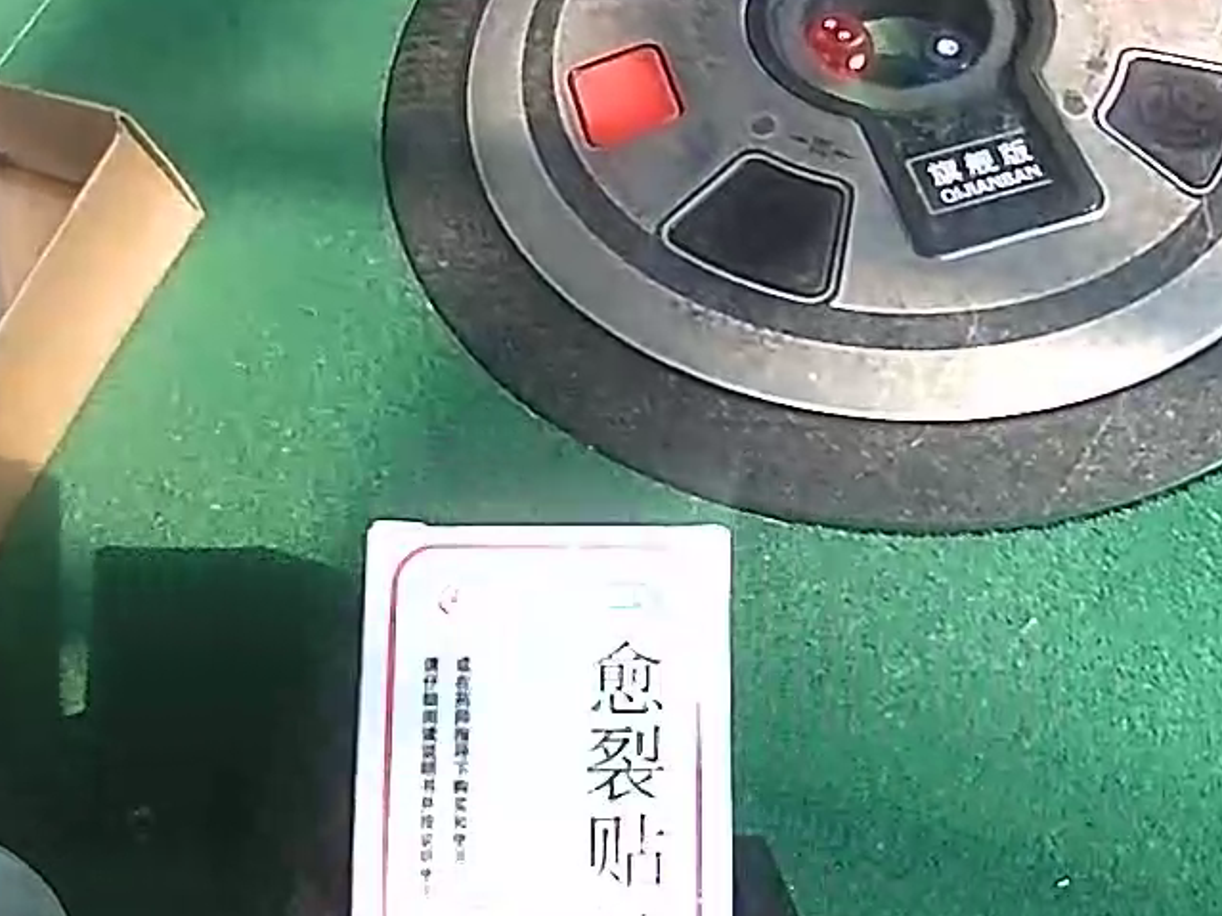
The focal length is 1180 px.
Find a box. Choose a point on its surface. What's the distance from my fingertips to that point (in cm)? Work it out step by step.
Where the fingertips would meet: at (541, 885), depth ≈ 12.9 cm
Box: at (544, 681), depth ≈ 10.3 cm
Forward = object depth - fingertip depth = 10.3 - 12.9 = -2.6 cm
Right of the fingertips ≈ 0.0 cm
Down from the fingertips ≈ -2.6 cm
Distance = sqrt(forward^2 + right^2 + down^2) = sqrt((-2.6)^2 + 0.0^2 + (-2.6)^2) = 3.7 cm
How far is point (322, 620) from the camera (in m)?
0.217
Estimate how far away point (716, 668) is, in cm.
10.4
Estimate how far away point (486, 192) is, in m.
0.239
